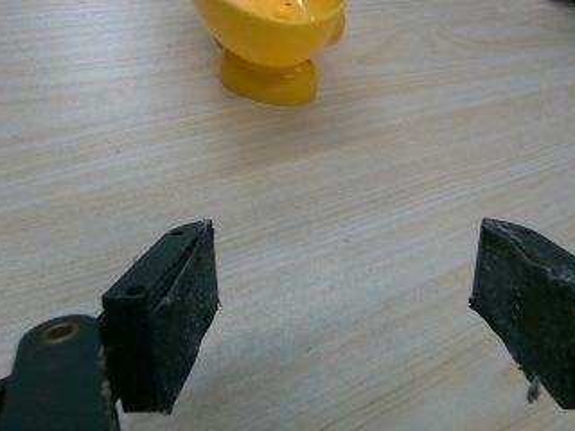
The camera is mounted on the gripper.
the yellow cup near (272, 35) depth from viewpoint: 0.148 m
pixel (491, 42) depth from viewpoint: 0.268 m
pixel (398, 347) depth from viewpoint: 0.133 m
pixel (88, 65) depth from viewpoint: 0.195 m
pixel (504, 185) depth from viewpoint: 0.186 m
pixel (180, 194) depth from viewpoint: 0.158 m
